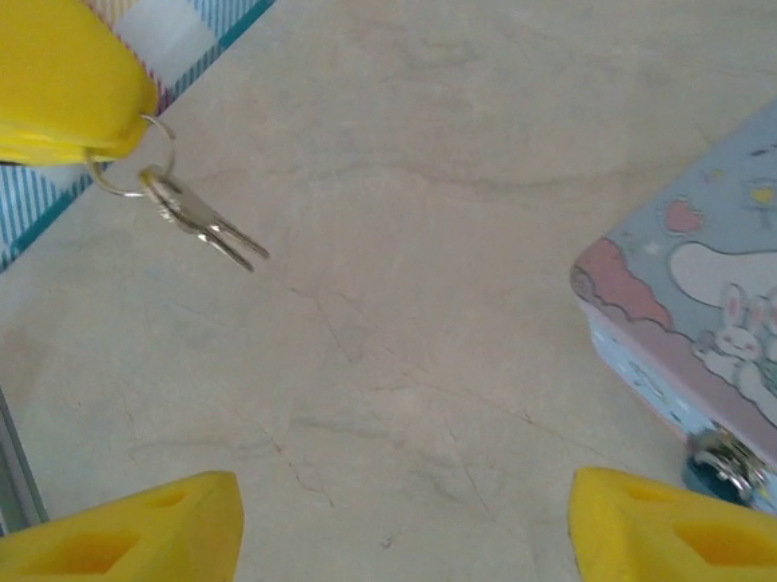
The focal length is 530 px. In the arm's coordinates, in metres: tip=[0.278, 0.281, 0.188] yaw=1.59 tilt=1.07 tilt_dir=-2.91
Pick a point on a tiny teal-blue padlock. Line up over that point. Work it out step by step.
Tiny teal-blue padlock: at (709, 471)
Spot straight below the gripper: (547, 579)
Error right in the picture ≈ 0.070 m
Error up in the picture ≈ 0.032 m
Picture right, in the arm's axes = (cos(yaw), sin(yaw)) = (cos(1.59), sin(1.59)) = (-0.019, 1.000)
Picture up, in the arm's axes = (-sin(yaw), cos(yaw)) = (-1.000, -0.019)
Move = error right × picture right + error up × picture up = 0.070 × (-0.019, 1.000) + 0.032 × (-1.000, -0.019) = (-0.033, 0.069) m
Target = tip + move = (0.278, 0.281) + (-0.033, 0.069) = (0.245, 0.350) m
Distance to move = √((-0.033)² + 0.069²) = 0.076 m
Lined up before moving (within 0.02 m)? 0.076 ≥ 0.02, so no
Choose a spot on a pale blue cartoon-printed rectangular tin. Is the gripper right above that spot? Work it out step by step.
Pale blue cartoon-printed rectangular tin: at (736, 311)
Spot straight below the gripper: (547, 579)
Error right in the picture ≈ 0.086 m
Error up in the picture ≈ 0.073 m
Picture right, in the arm's axes = (cos(yaw), sin(yaw)) = (cos(1.59), sin(1.59)) = (-0.019, 1.000)
Picture up, in the arm's axes = (-sin(yaw), cos(yaw)) = (-1.000, -0.019)
Move = error right × picture right + error up × picture up = 0.086 × (-0.019, 1.000) + 0.073 × (-1.000, -0.019) = (-0.075, 0.085) m
Target = tip + move = (0.278, 0.281) + (-0.075, 0.085) = (0.203, 0.366) m
Distance to move = √((-0.075)² + 0.085²) = 0.113 m
Lined up (within 0.02 m)? 0.113 ≥ 0.02, so no
